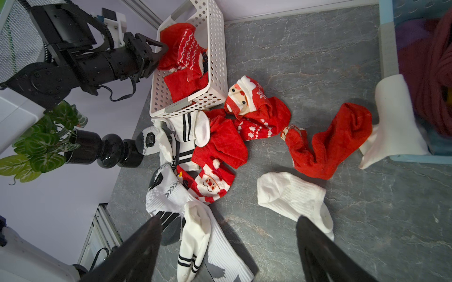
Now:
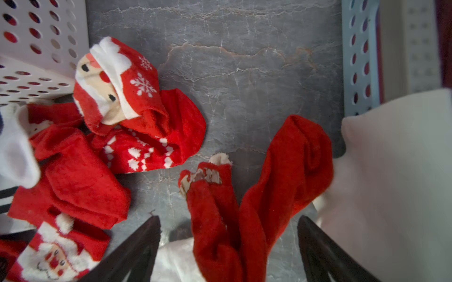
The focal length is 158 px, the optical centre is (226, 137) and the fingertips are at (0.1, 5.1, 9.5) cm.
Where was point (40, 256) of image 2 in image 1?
[203, 180]
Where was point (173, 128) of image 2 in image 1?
[273, 115]
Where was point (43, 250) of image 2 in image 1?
[204, 178]
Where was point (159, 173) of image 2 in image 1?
[263, 141]
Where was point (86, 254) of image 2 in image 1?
[224, 181]
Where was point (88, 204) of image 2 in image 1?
[230, 152]
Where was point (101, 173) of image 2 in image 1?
[237, 137]
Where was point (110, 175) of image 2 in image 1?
[241, 139]
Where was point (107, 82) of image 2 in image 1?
[243, 95]
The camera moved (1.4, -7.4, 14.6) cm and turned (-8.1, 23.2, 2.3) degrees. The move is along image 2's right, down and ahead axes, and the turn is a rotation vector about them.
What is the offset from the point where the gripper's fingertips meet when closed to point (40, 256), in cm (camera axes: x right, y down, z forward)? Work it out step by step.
Same point in image 1: (203, 180)
Lens distortion: small
Corrected for the turn = (203, 180) rotated by (8.1, -23.2, -2.3) degrees = (133, 164)
Parallax in x = 133 − 40 = 93 px
Pixels from centre = 133 − 226 = -93 px
Depth = (focal length × move right − pixels from centre × move ahead) ÷ parallax = (158 × 1.4 − (-93) × 14.6) ÷ 93 = (221.2 − (-1357.8)) ÷ 93 = 1579 ÷ 93 = 17.0 cm
Right of the camera ≈ -20.0 cm
Down from the camera ≈ 12.0 cm
Offset = (right, down, depth) − fingertips = (-20.0, 12.0, 17.0) − (0.1, 5.1, 9.5) = (-20.1, 6.9, 7.5) cm
Between the fingers? no
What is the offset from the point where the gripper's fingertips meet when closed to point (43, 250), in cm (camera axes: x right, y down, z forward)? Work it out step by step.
Same point in image 1: (204, 178)
Lens distortion: small
Corrected for the turn = (204, 178) rotated by (8.1, -23.2, -2.3) degrees = (134, 161)
Parallax in x = 134 − 43 = 91 px
Pixels from centre = 134 − 226 = -92 px
Depth = (focal length × move right − pixels from centre × move ahead) ÷ parallax = (158 × 1.4 − (-92) × 14.6) ÷ 91 = (221.2 − (-1343.2)) ÷ 91 = 1564.4 ÷ 91 = 17.2 cm
Right of the camera ≈ -19.9 cm
Down from the camera ≈ 11.5 cm
Offset = (right, down, depth) − fingertips = (-19.9, 11.5, 17.2) − (0.1, 5.1, 9.5) = (-20.0, 6.4, 7.7) cm
Between the fingers? no
